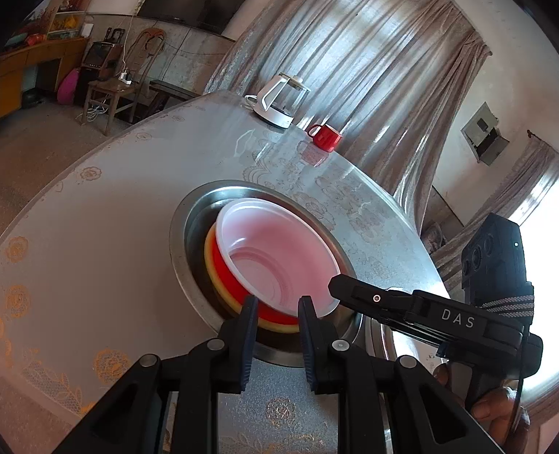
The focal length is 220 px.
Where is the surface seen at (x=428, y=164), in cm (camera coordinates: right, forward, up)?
(143.5, 175.4, 63.6)

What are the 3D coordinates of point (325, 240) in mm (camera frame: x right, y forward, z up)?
(48, 228, -14)

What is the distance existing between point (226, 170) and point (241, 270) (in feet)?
0.62

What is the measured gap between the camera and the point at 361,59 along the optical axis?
4.567ft

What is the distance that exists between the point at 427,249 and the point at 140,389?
3.04 meters

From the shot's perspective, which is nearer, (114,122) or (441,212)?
(114,122)

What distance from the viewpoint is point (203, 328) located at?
15.0 cm

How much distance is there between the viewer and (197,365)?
61mm

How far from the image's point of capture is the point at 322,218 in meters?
0.39

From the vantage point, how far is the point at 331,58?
142.3cm

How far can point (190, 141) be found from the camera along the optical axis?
0.33 m

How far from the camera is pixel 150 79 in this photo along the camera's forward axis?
1491 millimetres

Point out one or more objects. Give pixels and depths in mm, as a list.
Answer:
- yellow bowl (212, 270): 132 mm
- kettle (279, 102): 621 mm
- red bowl (229, 283): 126 mm
- red mug (326, 137): 765 mm
- table (97, 225): 149 mm
- metal basin (187, 222): 143 mm

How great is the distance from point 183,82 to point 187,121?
181.9 centimetres

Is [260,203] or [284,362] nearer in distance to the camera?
[284,362]

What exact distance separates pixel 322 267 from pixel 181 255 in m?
0.12

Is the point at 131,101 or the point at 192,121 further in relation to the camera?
the point at 131,101

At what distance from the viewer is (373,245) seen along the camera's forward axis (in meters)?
0.45
